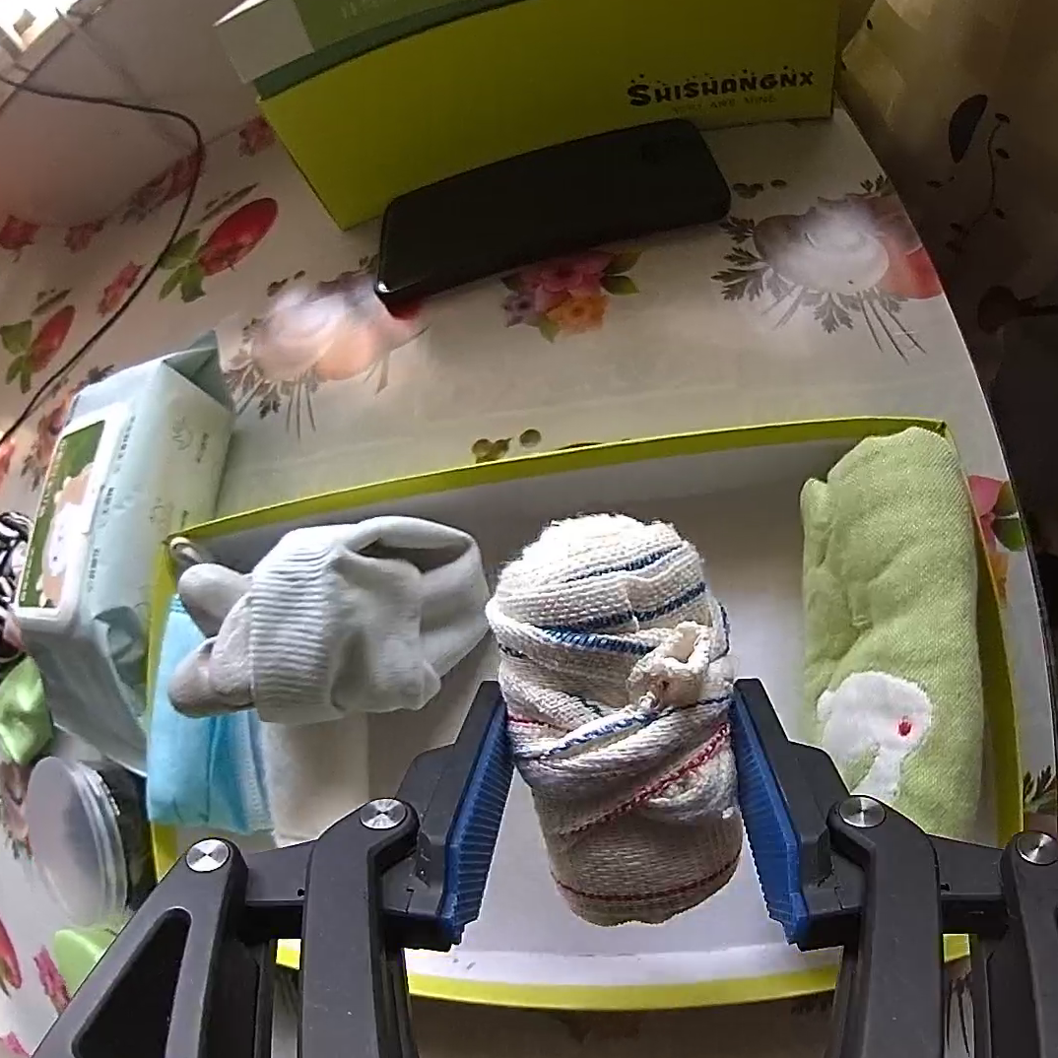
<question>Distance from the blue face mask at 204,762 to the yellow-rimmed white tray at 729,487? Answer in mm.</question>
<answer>approximately 202 millimetres</answer>
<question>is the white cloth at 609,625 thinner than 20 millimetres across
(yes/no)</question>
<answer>no</answer>
